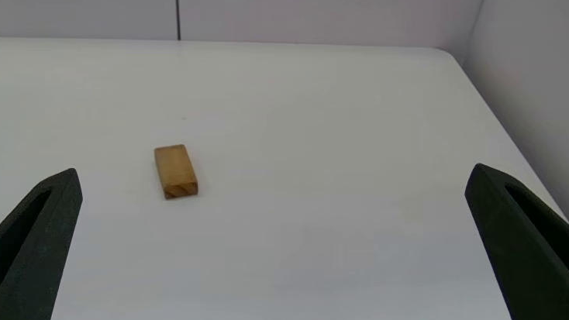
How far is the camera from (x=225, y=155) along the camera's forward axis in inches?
18.44

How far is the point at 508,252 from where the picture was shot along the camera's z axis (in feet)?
0.359

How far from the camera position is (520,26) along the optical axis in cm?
58.8

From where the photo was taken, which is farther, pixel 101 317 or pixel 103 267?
pixel 103 267

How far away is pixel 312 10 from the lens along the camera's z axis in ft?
2.189

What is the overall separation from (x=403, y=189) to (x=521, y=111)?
0.213 meters

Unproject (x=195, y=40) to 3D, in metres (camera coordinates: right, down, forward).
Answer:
(-0.121, -0.159, 0.680)

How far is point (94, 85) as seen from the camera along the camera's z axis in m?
0.567

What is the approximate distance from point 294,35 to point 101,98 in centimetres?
27.4

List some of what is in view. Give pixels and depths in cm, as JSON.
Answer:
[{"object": "rectangular building block", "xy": [175, 171], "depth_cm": 41.9}]

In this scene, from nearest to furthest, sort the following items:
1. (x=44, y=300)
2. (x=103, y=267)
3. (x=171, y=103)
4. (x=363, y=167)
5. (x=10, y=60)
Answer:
(x=44, y=300) < (x=103, y=267) < (x=363, y=167) < (x=171, y=103) < (x=10, y=60)

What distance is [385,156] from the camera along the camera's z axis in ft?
1.592

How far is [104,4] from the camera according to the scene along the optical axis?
64.0 centimetres

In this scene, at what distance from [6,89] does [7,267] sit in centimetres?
54.0

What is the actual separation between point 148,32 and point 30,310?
631mm

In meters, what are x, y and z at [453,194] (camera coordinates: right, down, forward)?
(0.143, 0.031, 0.445)

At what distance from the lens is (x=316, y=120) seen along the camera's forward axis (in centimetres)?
53.3

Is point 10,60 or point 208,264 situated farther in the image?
point 10,60
